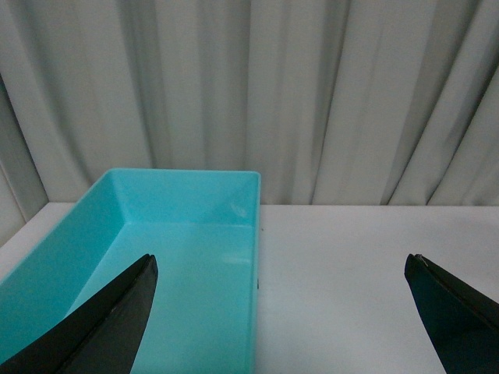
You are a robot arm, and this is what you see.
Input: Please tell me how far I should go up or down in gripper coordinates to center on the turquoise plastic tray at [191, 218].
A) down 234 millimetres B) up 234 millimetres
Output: A
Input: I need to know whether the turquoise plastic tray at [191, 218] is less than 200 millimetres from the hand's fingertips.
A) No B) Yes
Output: A
